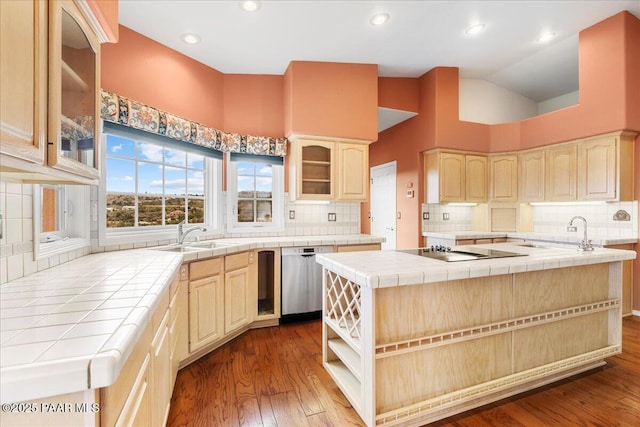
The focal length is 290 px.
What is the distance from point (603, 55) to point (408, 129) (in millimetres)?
2304

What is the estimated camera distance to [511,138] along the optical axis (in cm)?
433

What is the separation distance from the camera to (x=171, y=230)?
2.87m

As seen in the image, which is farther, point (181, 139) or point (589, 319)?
point (181, 139)

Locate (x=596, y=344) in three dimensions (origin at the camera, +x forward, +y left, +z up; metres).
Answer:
(2.14, -2.03, -0.96)

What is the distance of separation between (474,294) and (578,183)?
125 inches

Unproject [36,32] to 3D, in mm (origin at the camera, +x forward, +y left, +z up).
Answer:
(930, 907, 579)

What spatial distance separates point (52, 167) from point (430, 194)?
4205 mm

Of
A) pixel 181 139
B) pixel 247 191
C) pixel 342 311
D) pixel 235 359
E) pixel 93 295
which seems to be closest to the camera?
pixel 93 295

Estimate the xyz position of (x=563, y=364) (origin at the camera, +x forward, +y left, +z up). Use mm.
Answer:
(1978, -1656, -1027)

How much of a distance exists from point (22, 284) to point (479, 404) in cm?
247

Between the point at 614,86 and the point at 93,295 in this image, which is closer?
the point at 93,295

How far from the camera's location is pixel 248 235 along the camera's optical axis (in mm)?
3453

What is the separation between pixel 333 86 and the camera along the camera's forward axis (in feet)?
11.6

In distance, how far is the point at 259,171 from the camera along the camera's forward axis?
3.62 meters

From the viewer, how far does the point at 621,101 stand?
3.17m

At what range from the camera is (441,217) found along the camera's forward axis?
4.53 meters

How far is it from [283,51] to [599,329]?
3797 millimetres

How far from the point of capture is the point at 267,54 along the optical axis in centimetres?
326

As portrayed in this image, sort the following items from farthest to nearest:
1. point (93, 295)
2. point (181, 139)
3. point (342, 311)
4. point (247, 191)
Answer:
1. point (247, 191)
2. point (181, 139)
3. point (342, 311)
4. point (93, 295)

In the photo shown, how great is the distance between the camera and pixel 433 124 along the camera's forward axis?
13.6ft

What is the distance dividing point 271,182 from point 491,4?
290cm
